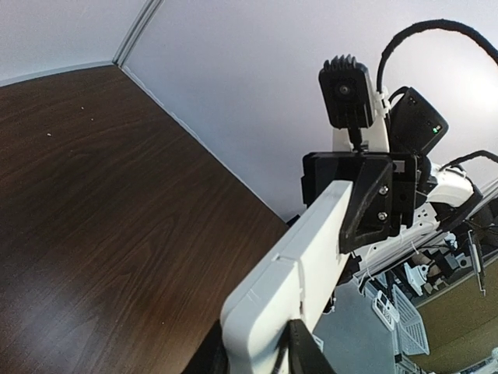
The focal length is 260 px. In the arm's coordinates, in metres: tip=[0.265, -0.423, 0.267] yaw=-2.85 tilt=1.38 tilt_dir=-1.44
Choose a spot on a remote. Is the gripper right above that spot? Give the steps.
Remote: at (288, 288)
Where the gripper would land: (258, 330)
Error right in the picture ≈ -0.005 m (measured parallel to the ground, though from here the point appears right of the landing spot)
Error up in the picture ≈ 0.007 m
Picture right, in the arm's axes = (cos(yaw), sin(yaw)) = (cos(-2.85), sin(-2.85)) = (-0.958, -0.287)
Picture up, in the arm's axes = (-sin(yaw), cos(yaw)) = (0.287, -0.958)
Move = error right × picture right + error up × picture up = -0.005 × (-0.958, -0.287) + 0.007 × (0.287, -0.958) = (0.007, -0.005) m
New position = tip + move = (0.265, -0.423) + (0.007, -0.005) = (0.272, -0.428) m
Distance to move = √(0.007² + (-0.005)²) = 0.009 m
Lined up (within 0.02 m)? 0.009 < 0.02, so yes
